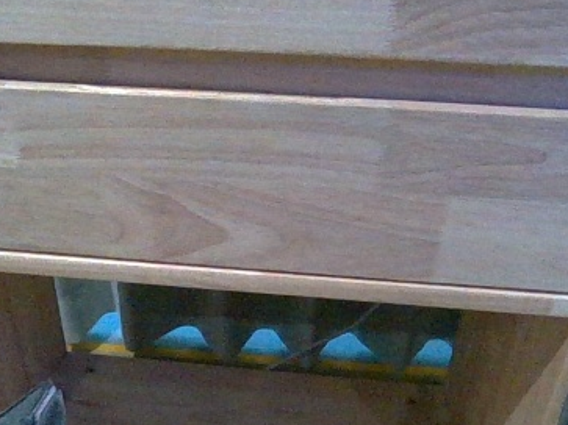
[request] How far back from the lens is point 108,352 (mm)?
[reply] It's roughly 995 millimeters from the lens.
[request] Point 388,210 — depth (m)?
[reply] 0.440 meters from the camera.
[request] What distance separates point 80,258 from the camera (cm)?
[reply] Depth: 48.0 centimeters.
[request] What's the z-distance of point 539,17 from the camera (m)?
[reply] I'd estimate 0.378 meters.
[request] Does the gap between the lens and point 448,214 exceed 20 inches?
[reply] no
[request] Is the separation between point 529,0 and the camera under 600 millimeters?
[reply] yes
